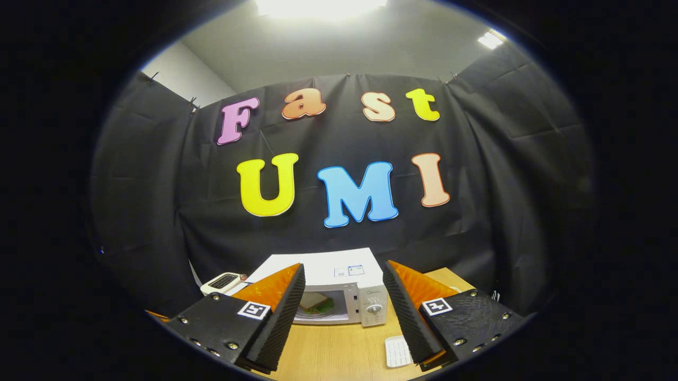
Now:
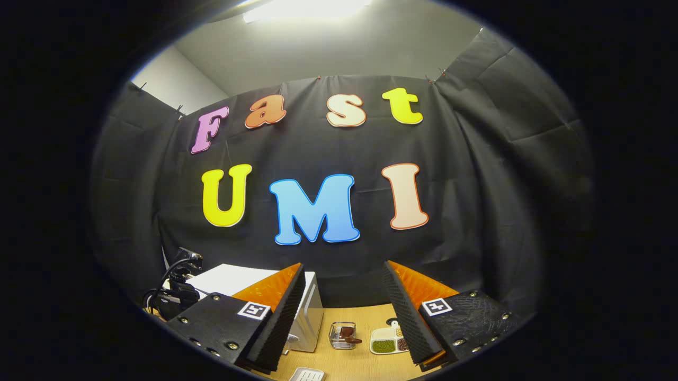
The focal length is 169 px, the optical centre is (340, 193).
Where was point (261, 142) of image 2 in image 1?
[302, 132]
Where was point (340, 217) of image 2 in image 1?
[382, 198]
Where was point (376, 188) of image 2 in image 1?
[408, 173]
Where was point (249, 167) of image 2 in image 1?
[295, 156]
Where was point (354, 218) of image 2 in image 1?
[393, 199]
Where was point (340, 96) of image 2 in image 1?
[372, 94]
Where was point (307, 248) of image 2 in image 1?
[353, 229]
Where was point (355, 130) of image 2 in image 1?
[388, 125]
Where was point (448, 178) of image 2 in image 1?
[462, 165]
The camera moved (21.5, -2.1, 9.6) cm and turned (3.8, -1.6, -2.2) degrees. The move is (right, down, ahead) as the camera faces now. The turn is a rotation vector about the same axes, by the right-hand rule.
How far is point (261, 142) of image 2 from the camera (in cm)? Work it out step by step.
Same point in image 1: (302, 132)
Lens distortion: too large to triangulate
Depth by eye: about 67.6 cm
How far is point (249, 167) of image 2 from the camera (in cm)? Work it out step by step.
Same point in image 1: (295, 156)
Lens distortion: too large to triangulate
Depth by eye: about 66.2 cm
